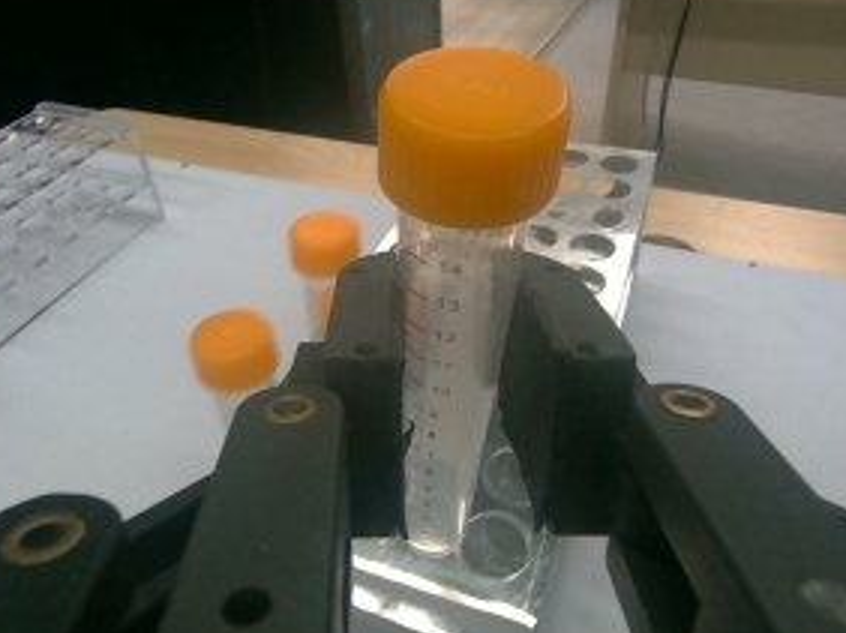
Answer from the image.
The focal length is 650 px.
**Question:** How broad is the matt orange cap @ 472,100 (mm)?
**Answer:** 17 mm

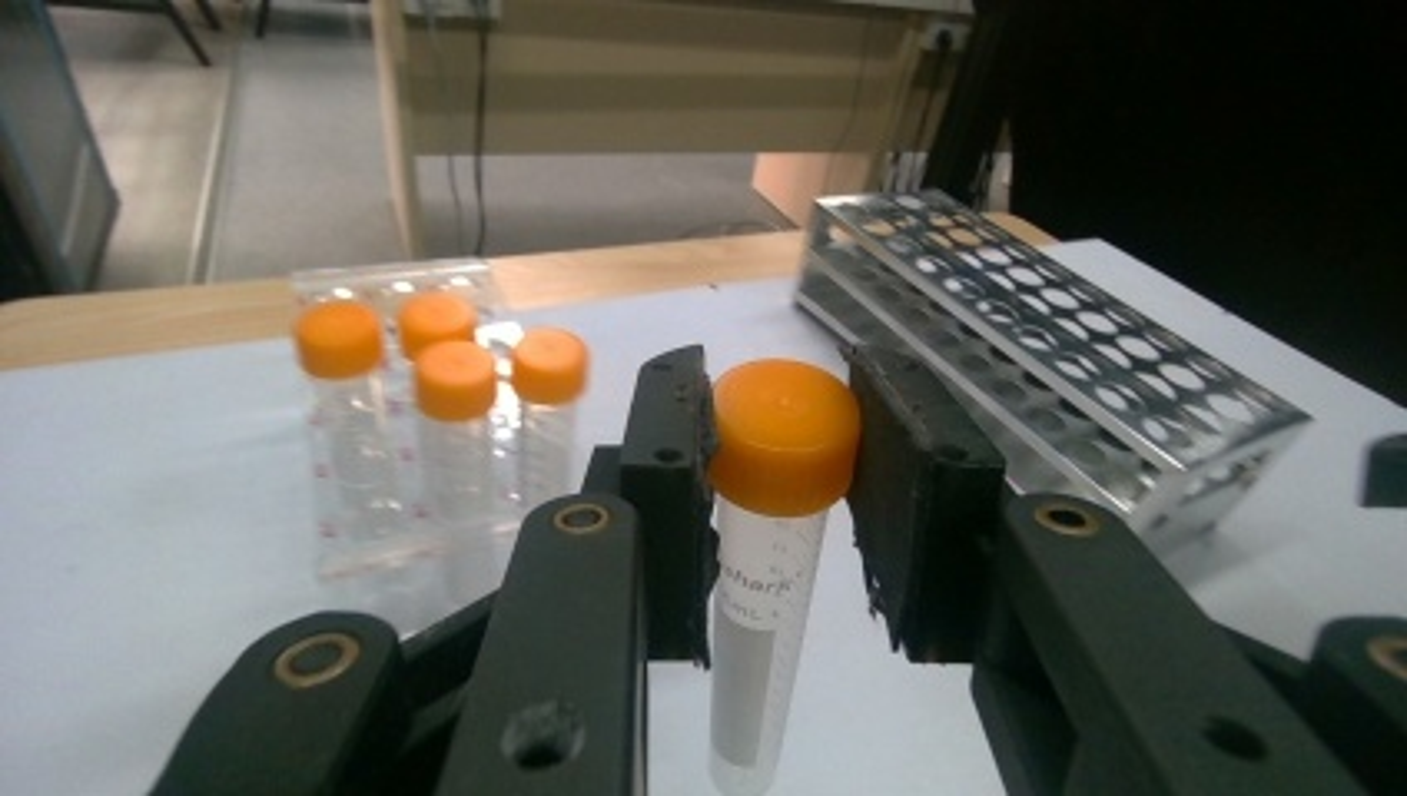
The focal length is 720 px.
**Question:** How broad is the orange screw cap @ 549,356 (mm)?
**Answer:** 18 mm

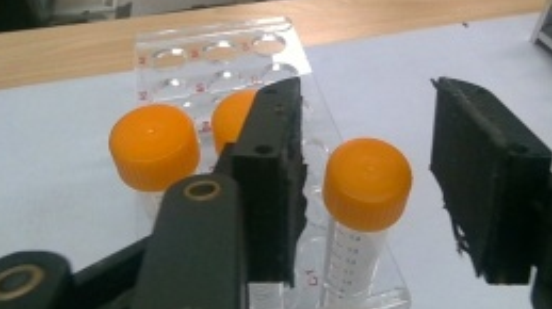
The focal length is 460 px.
**Question:** How broad is the orange cap @ 367,184 (mm)?
**Answer:** 20 mm

